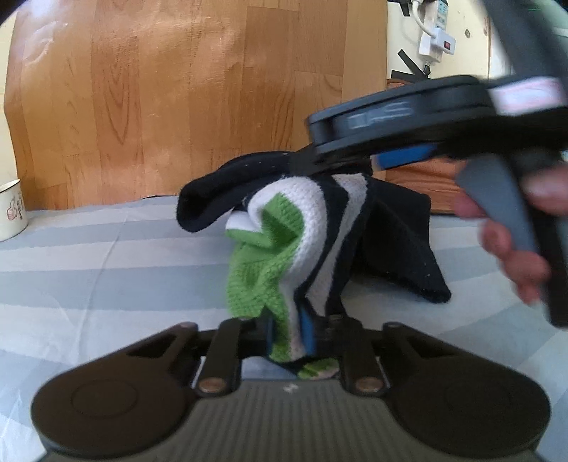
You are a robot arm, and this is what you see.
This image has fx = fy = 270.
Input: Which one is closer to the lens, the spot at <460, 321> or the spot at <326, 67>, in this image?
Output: Of the spot at <460, 321> and the spot at <326, 67>, the one in front from the camera's view is the spot at <460, 321>.
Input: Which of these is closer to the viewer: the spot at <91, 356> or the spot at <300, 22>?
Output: In this photo, of the spot at <91, 356> and the spot at <300, 22>, the one closer to the camera is the spot at <91, 356>.
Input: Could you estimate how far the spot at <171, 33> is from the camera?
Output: The distance between the lens and the spot at <171, 33> is 29.3 cm.
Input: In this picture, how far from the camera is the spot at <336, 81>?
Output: In camera coordinates, the spot at <336, 81> has a depth of 41.3 cm.
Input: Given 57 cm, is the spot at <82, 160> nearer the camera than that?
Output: Yes
